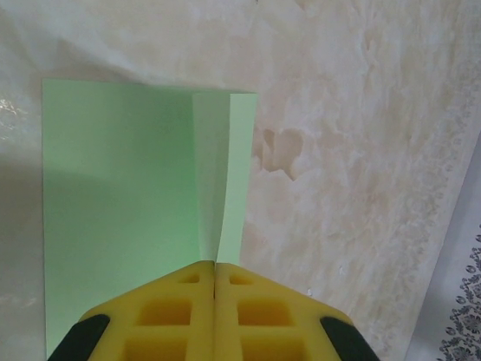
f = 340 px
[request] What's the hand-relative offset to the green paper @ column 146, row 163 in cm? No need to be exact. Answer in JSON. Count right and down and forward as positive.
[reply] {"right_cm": -3, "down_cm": -1, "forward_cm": 4}
